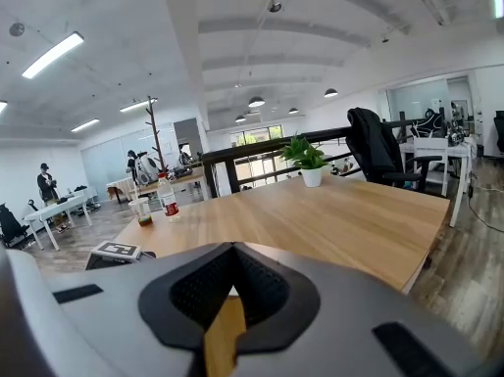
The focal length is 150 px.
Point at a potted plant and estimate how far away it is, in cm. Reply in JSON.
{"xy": [304, 156], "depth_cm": 63.7}
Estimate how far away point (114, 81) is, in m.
3.088
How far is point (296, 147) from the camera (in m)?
0.679
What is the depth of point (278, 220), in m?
0.471
